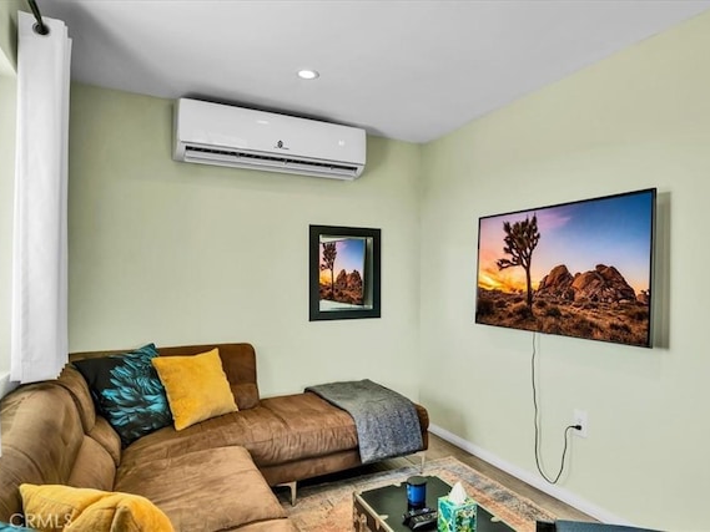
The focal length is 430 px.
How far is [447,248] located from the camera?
3.68 m

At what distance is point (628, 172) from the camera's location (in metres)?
2.38

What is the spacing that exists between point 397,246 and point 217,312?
5.45 feet

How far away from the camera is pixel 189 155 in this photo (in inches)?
116

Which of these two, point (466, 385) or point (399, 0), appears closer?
point (399, 0)

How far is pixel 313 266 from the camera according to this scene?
11.5 ft

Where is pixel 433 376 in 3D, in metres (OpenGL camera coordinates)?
(0.68, -0.96, -3.80)

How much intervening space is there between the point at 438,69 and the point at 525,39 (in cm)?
50

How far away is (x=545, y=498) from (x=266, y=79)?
3098mm

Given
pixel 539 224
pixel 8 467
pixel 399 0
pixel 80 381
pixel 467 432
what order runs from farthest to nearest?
pixel 467 432 > pixel 539 224 > pixel 80 381 > pixel 399 0 > pixel 8 467

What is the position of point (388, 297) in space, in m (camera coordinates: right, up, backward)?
(0.30, -0.28, -3.86)

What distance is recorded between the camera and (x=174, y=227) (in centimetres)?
304

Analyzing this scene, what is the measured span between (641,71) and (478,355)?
205cm

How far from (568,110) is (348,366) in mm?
2447

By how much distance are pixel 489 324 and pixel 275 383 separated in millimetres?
1665

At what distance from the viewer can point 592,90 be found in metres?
2.56

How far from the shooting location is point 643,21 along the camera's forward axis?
2140 mm

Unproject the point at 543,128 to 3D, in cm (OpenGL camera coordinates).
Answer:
(122, 89, -286)

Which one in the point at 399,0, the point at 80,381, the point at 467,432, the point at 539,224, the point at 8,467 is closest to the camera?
the point at 8,467

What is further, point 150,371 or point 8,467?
point 150,371

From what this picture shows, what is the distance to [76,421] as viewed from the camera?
6.27ft

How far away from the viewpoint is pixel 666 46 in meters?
2.21

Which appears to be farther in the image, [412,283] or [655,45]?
[412,283]
